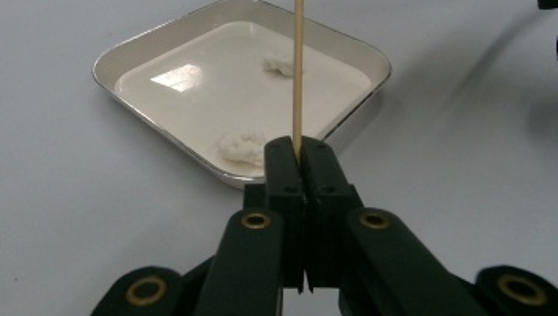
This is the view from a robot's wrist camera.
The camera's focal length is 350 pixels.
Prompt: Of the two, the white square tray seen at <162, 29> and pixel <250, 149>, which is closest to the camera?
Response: pixel <250, 149>

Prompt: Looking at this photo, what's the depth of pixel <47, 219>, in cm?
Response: 15.4 centimeters

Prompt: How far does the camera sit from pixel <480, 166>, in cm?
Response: 20.0 centimeters

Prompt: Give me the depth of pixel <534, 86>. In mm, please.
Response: 256 millimeters

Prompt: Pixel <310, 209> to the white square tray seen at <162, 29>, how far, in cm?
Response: 21.1 centimeters

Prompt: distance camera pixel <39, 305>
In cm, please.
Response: 13.0 centimeters

